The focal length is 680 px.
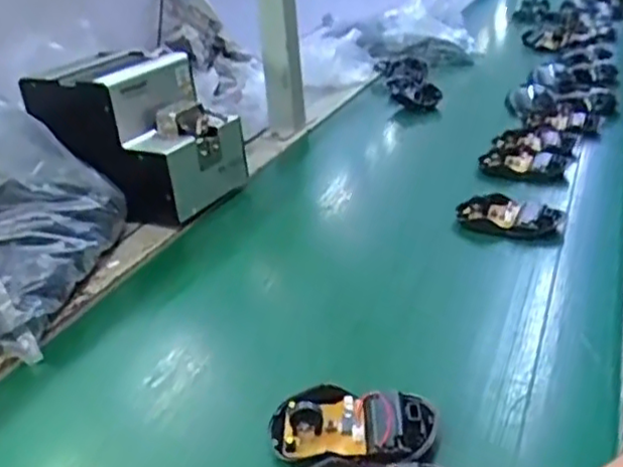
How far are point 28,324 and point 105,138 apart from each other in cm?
23.9

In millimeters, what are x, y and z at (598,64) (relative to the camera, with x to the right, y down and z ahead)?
(466, -274, 1103)

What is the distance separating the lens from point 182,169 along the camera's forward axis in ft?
2.203

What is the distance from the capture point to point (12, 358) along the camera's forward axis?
0.502 meters

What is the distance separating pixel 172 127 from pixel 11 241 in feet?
0.673

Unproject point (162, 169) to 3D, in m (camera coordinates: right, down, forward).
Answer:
(-0.144, -0.062, 0.660)

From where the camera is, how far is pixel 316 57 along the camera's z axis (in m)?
1.133

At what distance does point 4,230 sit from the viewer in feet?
1.822

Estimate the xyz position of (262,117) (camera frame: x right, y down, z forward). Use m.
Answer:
(-0.070, -0.166, 0.972)

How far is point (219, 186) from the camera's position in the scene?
28.68 inches

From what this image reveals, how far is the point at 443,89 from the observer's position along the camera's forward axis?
1058mm

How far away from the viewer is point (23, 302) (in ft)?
1.669

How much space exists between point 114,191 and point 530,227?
1.286 ft

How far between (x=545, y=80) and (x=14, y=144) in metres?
0.776

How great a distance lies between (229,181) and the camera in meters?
0.743

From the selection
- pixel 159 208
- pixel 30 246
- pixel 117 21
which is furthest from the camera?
pixel 117 21

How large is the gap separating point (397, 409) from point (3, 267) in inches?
12.92

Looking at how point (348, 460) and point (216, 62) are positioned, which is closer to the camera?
point (348, 460)

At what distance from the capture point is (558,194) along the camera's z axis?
2.381ft

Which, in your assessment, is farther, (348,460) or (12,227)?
(12,227)

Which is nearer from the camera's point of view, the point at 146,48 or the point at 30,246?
the point at 30,246

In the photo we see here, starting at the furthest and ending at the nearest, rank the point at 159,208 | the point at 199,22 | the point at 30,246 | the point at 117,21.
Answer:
the point at 199,22 → the point at 117,21 → the point at 159,208 → the point at 30,246

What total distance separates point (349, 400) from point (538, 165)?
441 mm
